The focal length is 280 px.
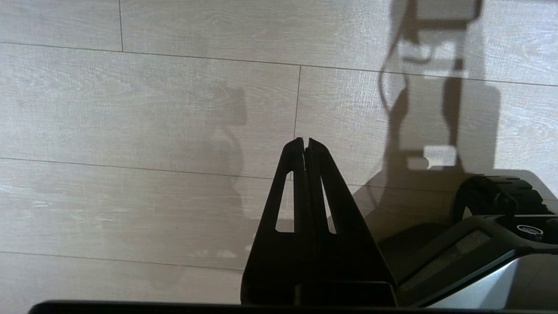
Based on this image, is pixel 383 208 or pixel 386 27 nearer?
pixel 386 27

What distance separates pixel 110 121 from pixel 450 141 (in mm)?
589

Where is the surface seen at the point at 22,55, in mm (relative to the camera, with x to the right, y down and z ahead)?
(-422, -170, 464)

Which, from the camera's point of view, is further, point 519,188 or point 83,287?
point 83,287

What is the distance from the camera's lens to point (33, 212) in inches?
21.65

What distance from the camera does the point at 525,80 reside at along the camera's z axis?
453 mm

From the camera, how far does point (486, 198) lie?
423 millimetres

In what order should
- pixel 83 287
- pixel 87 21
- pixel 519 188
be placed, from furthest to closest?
pixel 83 287 > pixel 87 21 > pixel 519 188

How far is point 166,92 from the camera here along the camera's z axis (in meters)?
0.475

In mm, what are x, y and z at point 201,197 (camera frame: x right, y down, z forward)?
(-144, 71, 527)

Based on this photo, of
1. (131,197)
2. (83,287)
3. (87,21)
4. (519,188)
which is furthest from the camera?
(83,287)

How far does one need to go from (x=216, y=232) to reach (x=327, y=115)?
303 mm

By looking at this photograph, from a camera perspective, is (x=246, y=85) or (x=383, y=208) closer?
(x=246, y=85)

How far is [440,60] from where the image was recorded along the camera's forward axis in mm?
448

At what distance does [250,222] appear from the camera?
1.764 ft

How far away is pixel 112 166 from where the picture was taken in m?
0.516

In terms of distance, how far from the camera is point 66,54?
1.515ft

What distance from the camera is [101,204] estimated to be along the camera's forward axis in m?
0.539

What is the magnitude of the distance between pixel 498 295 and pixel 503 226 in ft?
0.245

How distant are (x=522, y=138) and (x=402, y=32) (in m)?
0.278

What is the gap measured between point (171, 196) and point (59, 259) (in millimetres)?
290

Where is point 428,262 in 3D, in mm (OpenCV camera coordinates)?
(178, 123, 336)

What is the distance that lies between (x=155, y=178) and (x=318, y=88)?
13.04 inches
